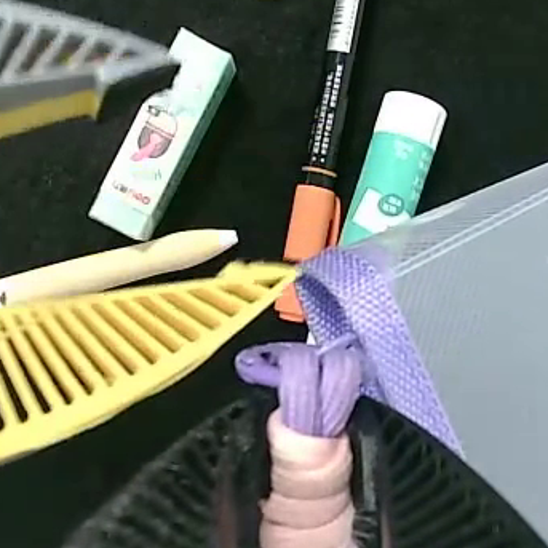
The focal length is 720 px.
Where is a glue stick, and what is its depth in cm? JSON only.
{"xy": [392, 166], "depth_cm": 21.3}
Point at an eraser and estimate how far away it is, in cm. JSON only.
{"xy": [163, 133], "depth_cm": 21.1}
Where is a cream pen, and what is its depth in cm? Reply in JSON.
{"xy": [90, 278], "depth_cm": 21.5}
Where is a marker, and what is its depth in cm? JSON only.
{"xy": [329, 95], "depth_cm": 22.0}
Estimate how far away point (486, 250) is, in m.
0.171
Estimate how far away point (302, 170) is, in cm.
22.0
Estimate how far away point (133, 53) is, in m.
0.131
